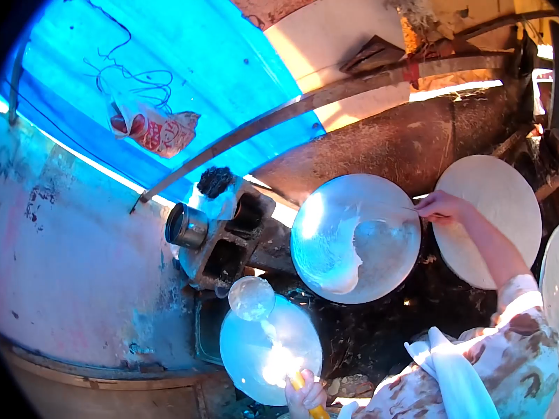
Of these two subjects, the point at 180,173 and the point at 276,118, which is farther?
the point at 180,173

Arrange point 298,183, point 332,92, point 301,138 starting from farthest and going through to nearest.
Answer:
point 298,183 > point 301,138 > point 332,92

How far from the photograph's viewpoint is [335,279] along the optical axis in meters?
0.529

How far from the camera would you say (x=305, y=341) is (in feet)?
1.610

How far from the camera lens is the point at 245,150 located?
0.775m

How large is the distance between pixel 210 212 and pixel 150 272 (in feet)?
1.876

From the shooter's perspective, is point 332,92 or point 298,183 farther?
point 298,183

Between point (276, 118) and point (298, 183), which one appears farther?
point (298, 183)

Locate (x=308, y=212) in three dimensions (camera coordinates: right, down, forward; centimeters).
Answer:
(9.0, 1.1, 65.2)

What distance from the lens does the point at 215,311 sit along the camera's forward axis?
1102 millimetres

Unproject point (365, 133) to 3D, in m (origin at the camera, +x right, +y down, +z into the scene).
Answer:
(0.293, -0.267, 0.670)

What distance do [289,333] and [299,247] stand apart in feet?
0.832

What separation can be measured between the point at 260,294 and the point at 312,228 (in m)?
0.260

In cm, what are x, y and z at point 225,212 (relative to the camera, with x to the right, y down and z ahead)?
(-16.8, 0.8, 64.5)

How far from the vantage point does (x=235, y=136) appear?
2.102 feet

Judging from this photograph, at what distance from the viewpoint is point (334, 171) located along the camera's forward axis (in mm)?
894

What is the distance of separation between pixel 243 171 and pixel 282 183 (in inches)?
7.46

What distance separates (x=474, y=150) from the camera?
0.628 metres

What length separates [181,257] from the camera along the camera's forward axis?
0.736 m

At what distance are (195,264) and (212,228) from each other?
14.2 cm

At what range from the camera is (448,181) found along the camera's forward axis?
44.3 cm

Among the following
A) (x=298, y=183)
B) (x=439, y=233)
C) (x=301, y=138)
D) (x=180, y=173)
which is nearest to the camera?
(x=439, y=233)

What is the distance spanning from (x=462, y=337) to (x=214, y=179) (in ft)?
2.618
